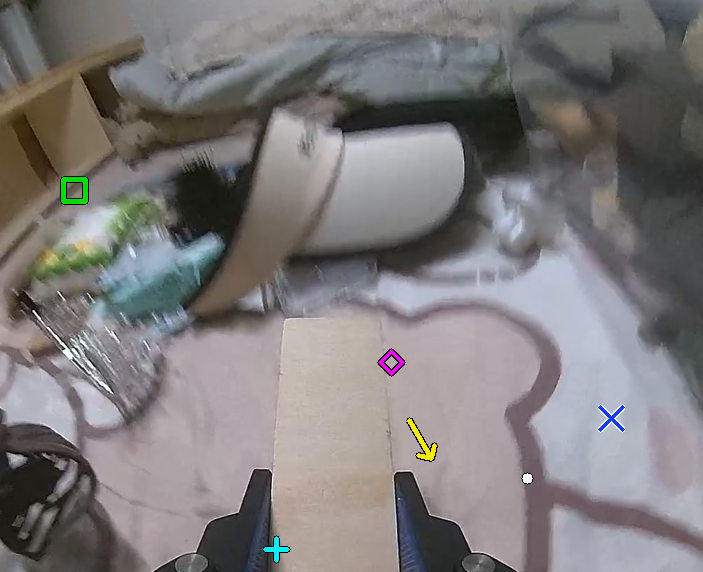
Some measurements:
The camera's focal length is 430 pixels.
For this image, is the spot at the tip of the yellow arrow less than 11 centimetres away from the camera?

no

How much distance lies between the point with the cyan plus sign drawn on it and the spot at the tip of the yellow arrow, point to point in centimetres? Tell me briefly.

Around 11.0 centimetres, point to point.

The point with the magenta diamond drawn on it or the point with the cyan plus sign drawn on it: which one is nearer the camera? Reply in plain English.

Should be the point with the cyan plus sign drawn on it.

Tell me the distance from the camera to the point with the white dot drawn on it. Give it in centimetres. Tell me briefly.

16.4 centimetres.

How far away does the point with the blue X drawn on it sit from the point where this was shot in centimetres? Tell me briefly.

17.5 centimetres, roughly.

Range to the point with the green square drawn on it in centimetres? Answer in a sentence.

I'd say 84.8 centimetres.

